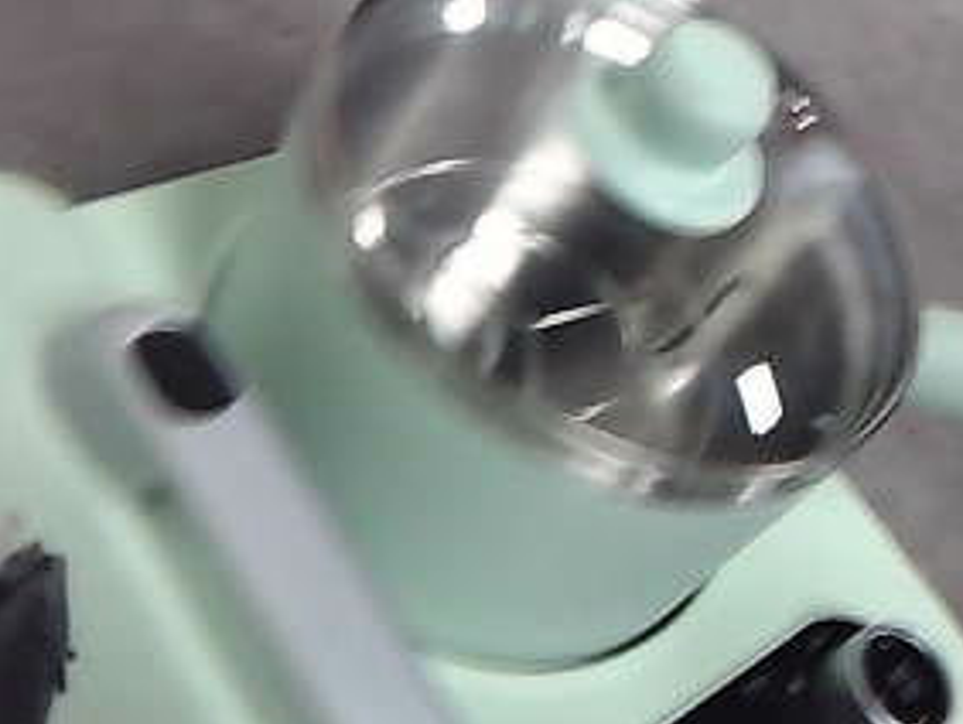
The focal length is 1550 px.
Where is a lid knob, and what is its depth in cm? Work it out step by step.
Location: (667, 128)
Opposite edges: (602, 187), (777, 81)
Apparent size = √((777 − 602)² + (187 − 81)²) = 205 px
Actual size ≈ 4.5 cm
Depth = focal length × actual size / apparent size = 1550 × 4.5 / 205 = 34.0 cm
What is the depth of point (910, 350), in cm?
36.6
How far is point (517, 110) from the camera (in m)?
0.40
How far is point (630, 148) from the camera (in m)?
0.34
